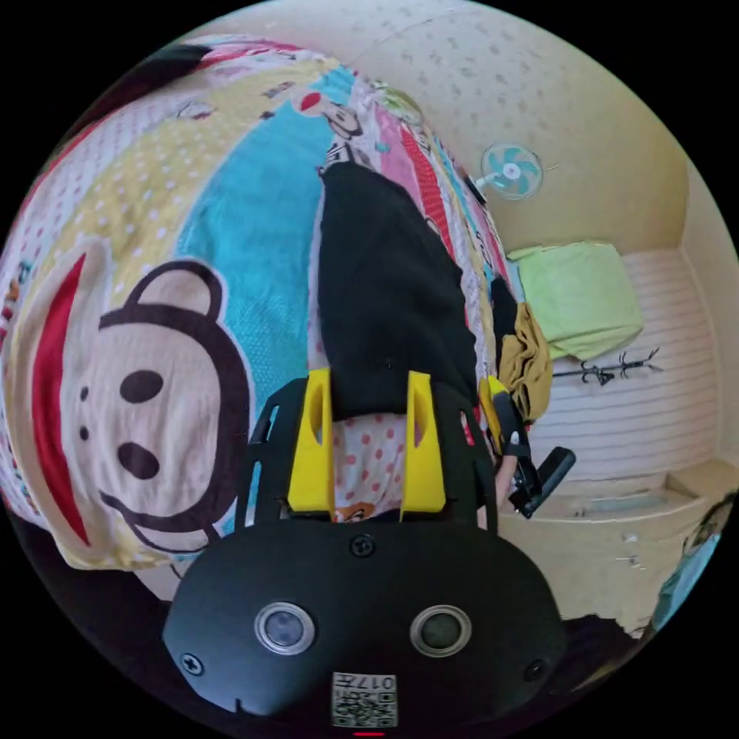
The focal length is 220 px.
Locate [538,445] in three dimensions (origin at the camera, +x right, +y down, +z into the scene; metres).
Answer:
(1.682, 0.701, 1.769)

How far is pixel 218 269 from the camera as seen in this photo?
0.11m

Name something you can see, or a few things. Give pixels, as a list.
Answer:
- black shirt (387, 299)

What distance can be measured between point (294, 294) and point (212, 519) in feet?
0.53

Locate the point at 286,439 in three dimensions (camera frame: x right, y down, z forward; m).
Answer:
(-0.035, 0.025, 0.081)

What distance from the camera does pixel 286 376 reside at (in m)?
0.14

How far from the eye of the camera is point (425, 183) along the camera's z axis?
40.8 centimetres

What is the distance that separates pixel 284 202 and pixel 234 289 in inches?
4.27

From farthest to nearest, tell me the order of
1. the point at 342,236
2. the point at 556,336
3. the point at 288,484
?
the point at 556,336 → the point at 342,236 → the point at 288,484

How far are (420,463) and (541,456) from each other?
2.49 metres

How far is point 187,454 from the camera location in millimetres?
84

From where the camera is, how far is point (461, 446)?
8.0 cm

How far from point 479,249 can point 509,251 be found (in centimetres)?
160.0

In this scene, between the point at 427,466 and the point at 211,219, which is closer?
the point at 427,466

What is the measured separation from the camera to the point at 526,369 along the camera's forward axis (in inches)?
18.94

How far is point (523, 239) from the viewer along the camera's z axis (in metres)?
1.44

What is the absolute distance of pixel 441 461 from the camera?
0.07 m

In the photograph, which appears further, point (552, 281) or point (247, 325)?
point (552, 281)
